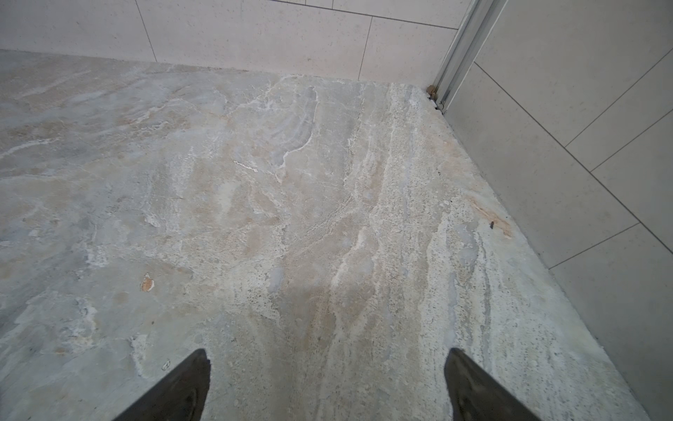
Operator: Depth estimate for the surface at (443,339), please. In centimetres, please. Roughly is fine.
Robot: roughly 16 centimetres
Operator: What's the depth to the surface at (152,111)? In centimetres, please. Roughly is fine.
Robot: roughly 27 centimetres
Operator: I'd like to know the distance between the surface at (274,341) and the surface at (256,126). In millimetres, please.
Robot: roughly 218 millimetres
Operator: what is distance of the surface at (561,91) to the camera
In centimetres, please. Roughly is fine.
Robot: roughly 26 centimetres
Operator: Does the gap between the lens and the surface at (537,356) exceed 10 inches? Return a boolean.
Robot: false
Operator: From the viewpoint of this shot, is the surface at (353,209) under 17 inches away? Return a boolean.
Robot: true
